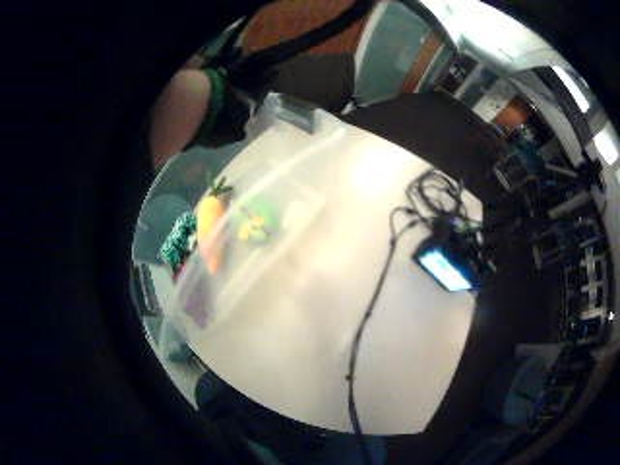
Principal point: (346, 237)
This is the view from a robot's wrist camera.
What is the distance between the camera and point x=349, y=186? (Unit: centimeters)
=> 35.1 centimeters
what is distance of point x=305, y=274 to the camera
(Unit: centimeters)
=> 29.2 centimeters
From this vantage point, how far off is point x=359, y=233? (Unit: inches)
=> 12.5 inches
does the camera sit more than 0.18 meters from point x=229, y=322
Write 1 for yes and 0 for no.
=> 1
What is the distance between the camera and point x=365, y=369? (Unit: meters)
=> 0.233 meters
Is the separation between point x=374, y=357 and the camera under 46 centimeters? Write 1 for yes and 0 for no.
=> 1
